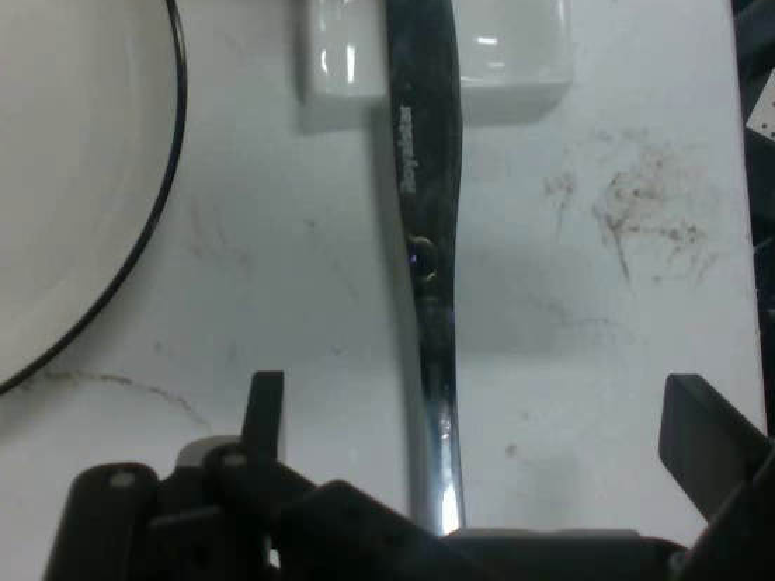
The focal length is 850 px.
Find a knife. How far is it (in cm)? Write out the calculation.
Position in the image: (424, 69)
Opposite edges: (401, 221), (456, 218)
Size in the image = sqrt((456 - 401)^2 + (221 - 218)^2) = 55 px
Physical size: about 1.5 cm
Depth = focal length * physical size / size in the image = 850 * 1.5 / 55 = 23.2 cm
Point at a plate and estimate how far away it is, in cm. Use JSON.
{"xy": [31, 93], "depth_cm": 23.6}
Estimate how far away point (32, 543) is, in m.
0.229
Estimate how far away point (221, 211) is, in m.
0.238
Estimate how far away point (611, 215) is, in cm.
24.0
